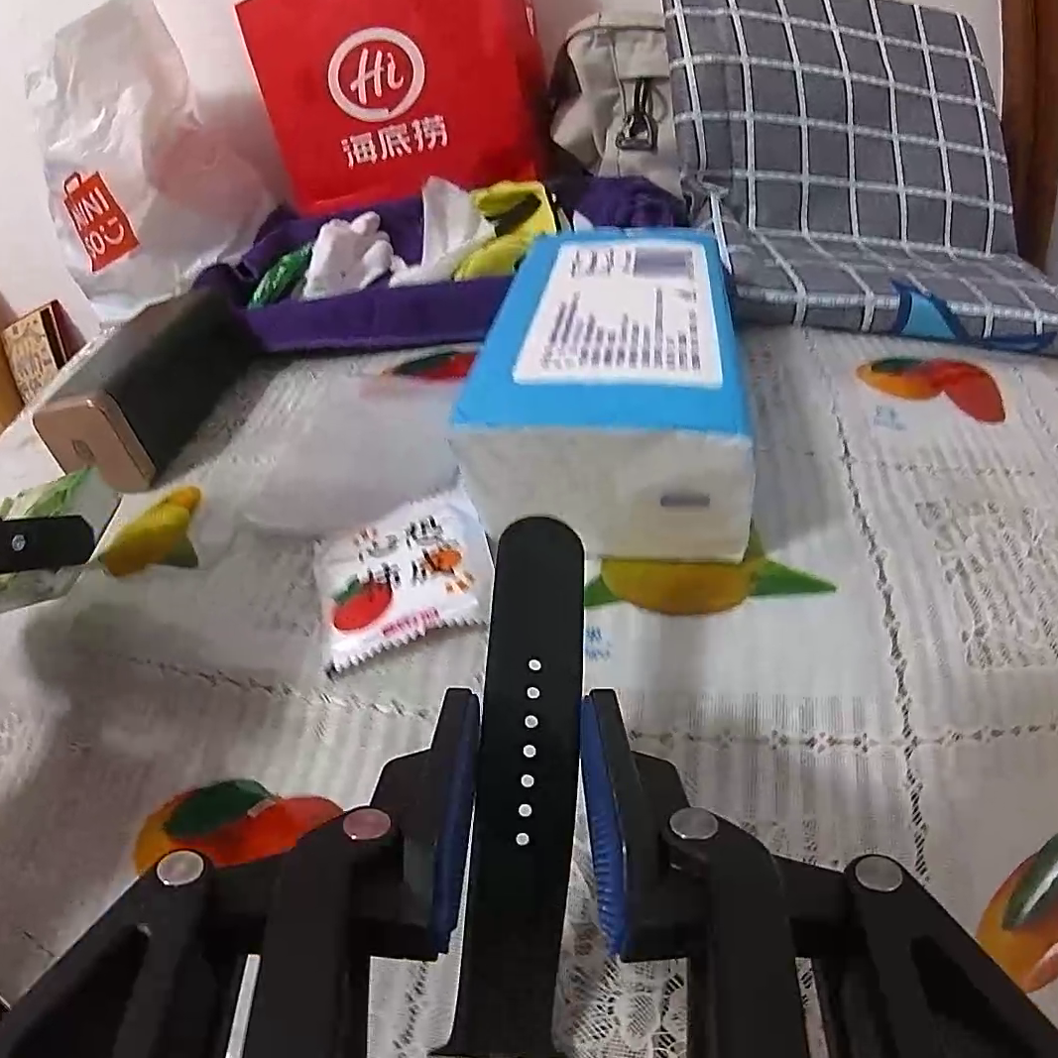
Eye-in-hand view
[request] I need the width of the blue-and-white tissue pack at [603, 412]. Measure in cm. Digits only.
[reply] 8.4
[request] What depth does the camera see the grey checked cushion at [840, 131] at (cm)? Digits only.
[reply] 30.9
